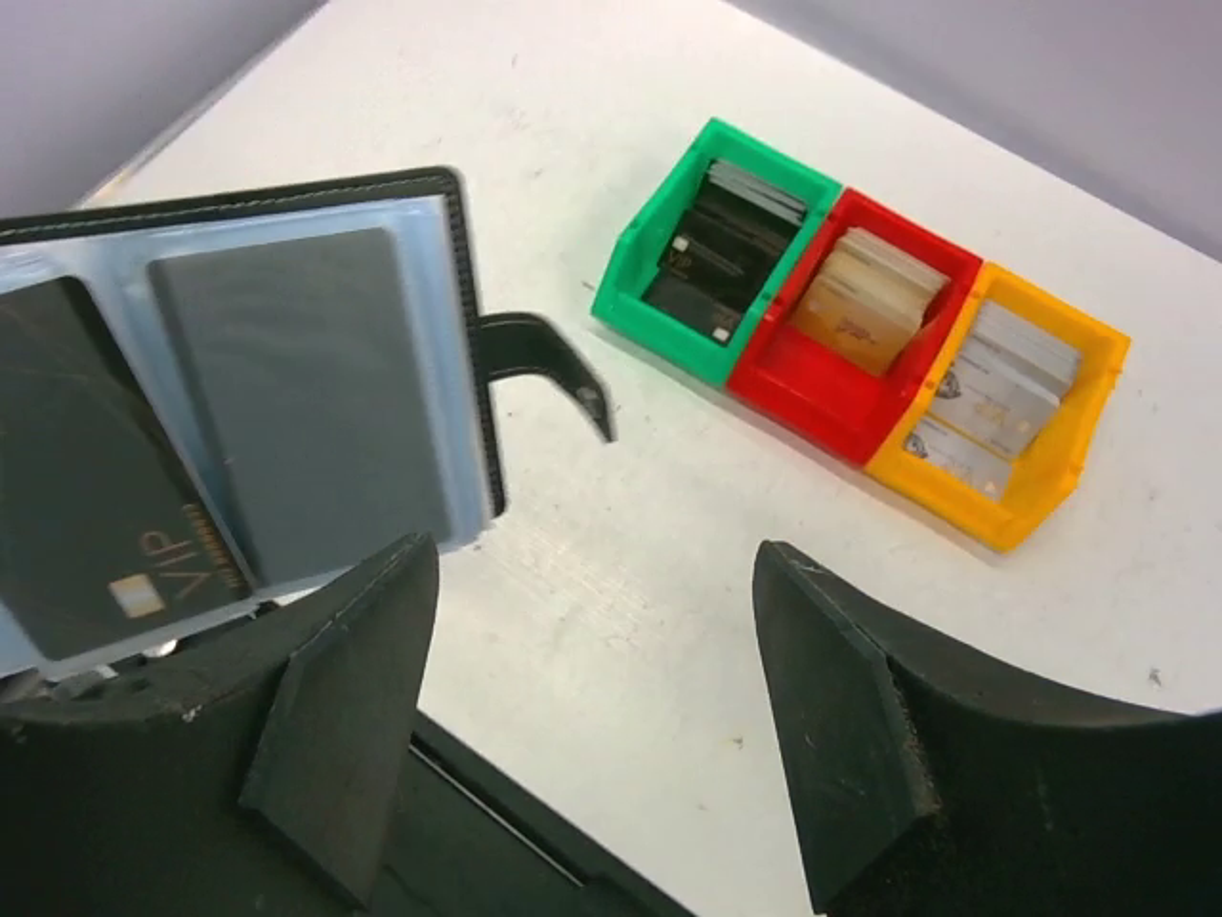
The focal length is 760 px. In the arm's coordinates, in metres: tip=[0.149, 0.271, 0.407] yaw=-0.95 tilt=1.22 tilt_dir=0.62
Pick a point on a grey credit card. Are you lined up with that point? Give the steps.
Grey credit card: pixel (291, 335)
Where the gripper would land if lowered straight down: (586, 680)
Error right in the picture ≈ -0.071 m
Error up in the picture ≈ 0.053 m
Picture right, in the arm's axes = (cos(yaw), sin(yaw)) = (cos(-0.95), sin(-0.95)) = (0.582, -0.813)
Picture up, in the arm's axes = (-sin(yaw), cos(yaw)) = (0.813, 0.582)
Move = error right × picture right + error up × picture up = -0.071 × (0.582, -0.813) + 0.053 × (0.813, 0.582) = (0.002, 0.089) m
Goal = tip + move = (0.149, 0.271) + (0.002, 0.089) = (0.151, 0.360) m
Length of the move = √(0.002² + 0.089²) = 0.089 m
Lined up (within 0.02 m)? 0.089 ≥ 0.02, so no
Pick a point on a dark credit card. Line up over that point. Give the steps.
Dark credit card: pixel (111, 549)
Where the gripper would land if lowered straight down: (586, 680)
Error right in the picture ≈ -0.114 m
Error up in the picture ≈ 0.006 m
Picture right, in the arm's axes = (cos(yaw), sin(yaw)) = (cos(-0.95), sin(-0.95)) = (0.582, -0.813)
Picture up, in the arm's axes = (-sin(yaw), cos(yaw)) = (0.813, 0.582)
Move = error right × picture right + error up × picture up = -0.114 × (0.582, -0.813) + 0.006 × (0.813, 0.582) = (-0.061, 0.096) m
Goal = tip + move = (0.149, 0.271) + (-0.061, 0.096) = (0.088, 0.367) m
Length of the move = √((-0.061)² + 0.096²) = 0.114 m
Already lined up (within 0.02 m)? 0.114 ≥ 0.02, so no
